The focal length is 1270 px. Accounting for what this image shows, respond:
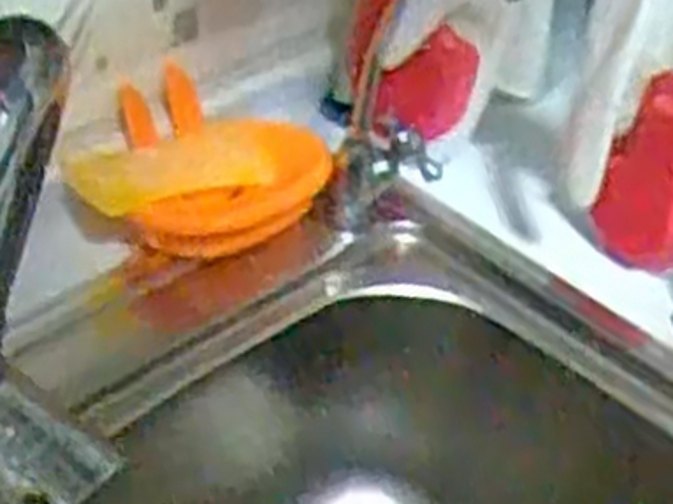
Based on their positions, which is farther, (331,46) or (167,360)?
(331,46)

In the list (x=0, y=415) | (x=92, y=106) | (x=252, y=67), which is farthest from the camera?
(x=252, y=67)

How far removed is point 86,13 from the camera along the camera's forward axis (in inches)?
26.93

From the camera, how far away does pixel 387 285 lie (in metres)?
0.729

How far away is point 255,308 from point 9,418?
20.5 centimetres

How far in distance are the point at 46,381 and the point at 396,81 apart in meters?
0.261

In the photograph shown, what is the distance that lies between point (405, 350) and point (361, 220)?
8.8 cm

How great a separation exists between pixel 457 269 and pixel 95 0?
0.828 feet

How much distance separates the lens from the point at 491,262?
2.438 ft

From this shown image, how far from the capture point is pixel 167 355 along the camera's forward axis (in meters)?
0.651

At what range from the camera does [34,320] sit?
0.656 m

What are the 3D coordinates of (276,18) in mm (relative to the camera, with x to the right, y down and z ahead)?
(-38, -146, 806)

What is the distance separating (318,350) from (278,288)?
0.232ft

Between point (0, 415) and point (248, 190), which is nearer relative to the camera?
point (0, 415)

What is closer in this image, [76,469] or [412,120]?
[76,469]

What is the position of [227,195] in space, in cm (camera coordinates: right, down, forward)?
(-6.1, -3.1, 71.1)

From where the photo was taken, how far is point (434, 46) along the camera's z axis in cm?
73.4

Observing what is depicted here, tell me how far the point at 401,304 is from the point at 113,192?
0.595ft

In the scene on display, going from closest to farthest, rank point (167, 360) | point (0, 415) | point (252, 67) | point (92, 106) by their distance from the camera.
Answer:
point (0, 415), point (167, 360), point (92, 106), point (252, 67)

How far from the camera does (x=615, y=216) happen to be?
2.446ft

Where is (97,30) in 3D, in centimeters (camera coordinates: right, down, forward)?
(-13.2, -12.2, 70.0)

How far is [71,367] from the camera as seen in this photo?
0.656 m

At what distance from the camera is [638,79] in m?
0.674
